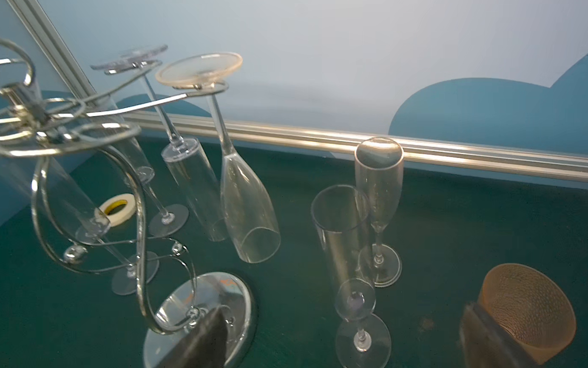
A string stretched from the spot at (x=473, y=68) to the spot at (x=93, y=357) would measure 67.3 centimeters.
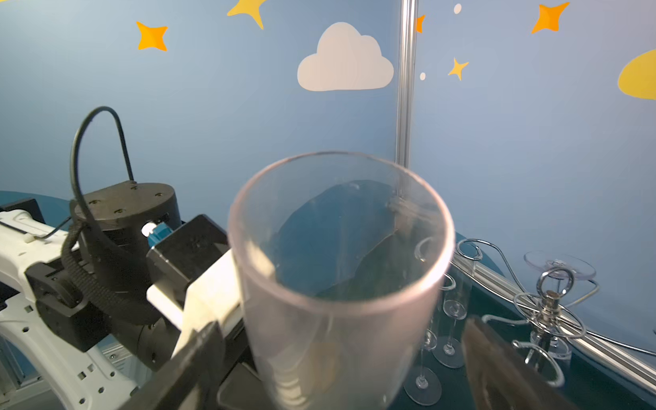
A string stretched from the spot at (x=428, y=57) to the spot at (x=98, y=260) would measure 81.5 centimeters.
